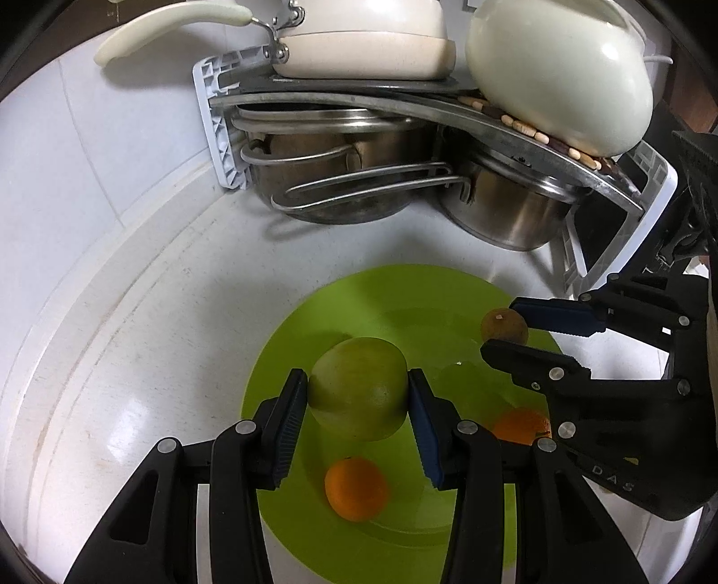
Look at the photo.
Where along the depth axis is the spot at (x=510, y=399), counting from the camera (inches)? About 6.2 inches
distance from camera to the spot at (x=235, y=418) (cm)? About 15.5 centimetres
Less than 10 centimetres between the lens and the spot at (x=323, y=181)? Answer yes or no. No
